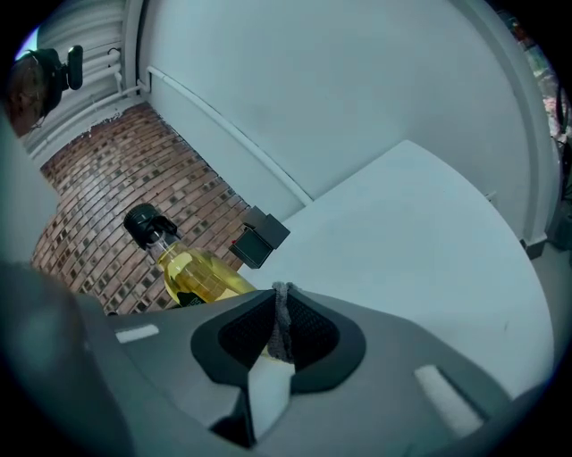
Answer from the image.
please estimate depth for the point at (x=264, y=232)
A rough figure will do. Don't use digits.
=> forty-four centimetres
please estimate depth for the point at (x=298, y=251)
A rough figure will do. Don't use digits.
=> thirty centimetres
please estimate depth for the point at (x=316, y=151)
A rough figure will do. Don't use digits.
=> forty-three centimetres
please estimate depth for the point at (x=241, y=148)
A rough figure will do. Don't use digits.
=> fifty-eight centimetres
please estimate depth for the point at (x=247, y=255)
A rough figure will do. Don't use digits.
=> forty-one centimetres
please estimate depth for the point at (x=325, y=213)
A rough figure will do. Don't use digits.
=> thirty-five centimetres
